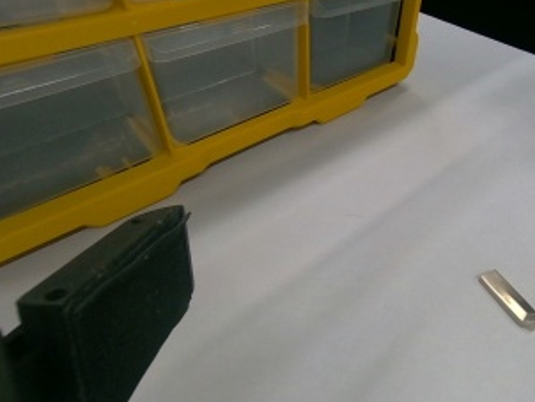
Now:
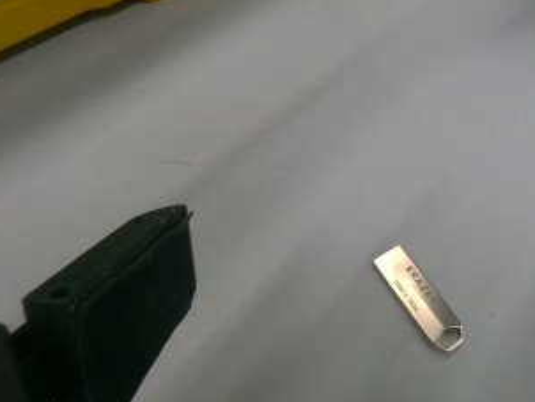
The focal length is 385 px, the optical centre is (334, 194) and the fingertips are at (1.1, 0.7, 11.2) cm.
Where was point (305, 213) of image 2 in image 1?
[435, 248]
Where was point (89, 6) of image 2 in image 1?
[291, 125]
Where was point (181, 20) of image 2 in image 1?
[342, 135]
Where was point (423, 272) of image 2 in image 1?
[511, 284]
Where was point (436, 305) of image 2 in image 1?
[521, 302]
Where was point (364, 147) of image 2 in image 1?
[465, 215]
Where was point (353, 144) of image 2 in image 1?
[459, 212]
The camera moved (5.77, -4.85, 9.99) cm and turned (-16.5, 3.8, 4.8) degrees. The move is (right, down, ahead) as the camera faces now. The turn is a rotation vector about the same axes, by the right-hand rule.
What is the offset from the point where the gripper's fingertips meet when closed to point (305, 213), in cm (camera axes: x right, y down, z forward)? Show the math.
Match in image 1: (435, 248)
Lens distortion: small
Corrected for the turn = (435, 248) rotated by (16.5, -3.8, -4.8) degrees = (408, 129)
Parallax in x = 408 − 305 = 103 px
Pixels from centre = 408 − 334 = 74 px
Depth = (focal length × move right − pixels from centre × move ahead) / parallax = (385 × 5.77 − 74 × 9.99) / 103 = (2221.45 − 739.26) / 103 = 1482.19 / 103 = 14.4 cm
Right of the camera = (x − centre x) × depth / focal length = (305 − 334) × 14.4 / 385 = -1.1 cm
Down from the camera = (y − centre y) × depth / focal length = (213 − 194) × 14.4 / 385 = 0.7 cm
From the fingertips = (right, down, depth) − fingertips = (-1.1, 0.7, 14.4) − (1.1, 0.7, 11.2) = (-2.2, 0.0, 3.2) cm
Would the fingertips close on that exact spot? no
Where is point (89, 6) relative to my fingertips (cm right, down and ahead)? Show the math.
Match in image 1: (291, 125)
Lens distortion: small
Corrected for the turn = (291, 125) rotated by (16.5, -3.8, -4.8) degrees = (248, 5)
Parallax in x = 248 − 89 = 159 px
Pixels from centre = 248 − 334 = -86 px
Depth = (focal length × move right − pixels from centre × move ahead) / parallax = (385 × 5.77 − (-86) × 9.99) / 159 = (2221.45 − (-859.14)) / 159 = 3080.59 / 159 = 19.4 cm
Right of the camera ≈ -12.5 cm
Down from the camera ≈ -9.6 cm
From the fingertips = (right, down, depth) − fingertips = (-12.5, -9.6, 19.4) − (1.1, 0.7, 11.2) = (-13.6, -10.3, 8.2) cm
Would the fingertips close on that exact spot? no
